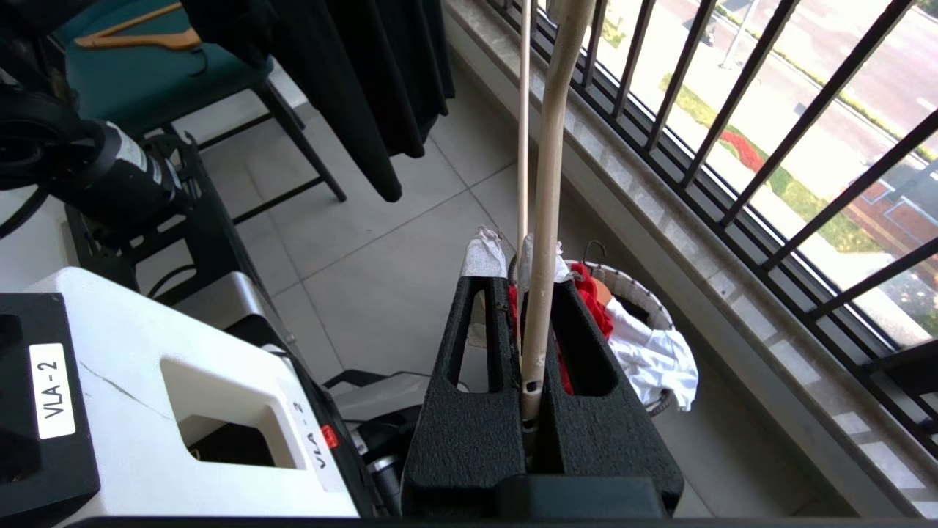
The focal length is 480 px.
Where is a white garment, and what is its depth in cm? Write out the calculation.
Location: (653, 350)
Edges: (630, 314), (685, 410)
Size in pixels = sqrt((685 - 630)^2 + (410 - 314)^2) = 111 px
Physical size: about 19.8 cm
Depth = focal length * physical size / size in pixels = 480 * 19.8 / 111 = 85.6 cm
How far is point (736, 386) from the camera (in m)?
1.17
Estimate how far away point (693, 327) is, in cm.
121.9
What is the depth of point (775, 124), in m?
0.83
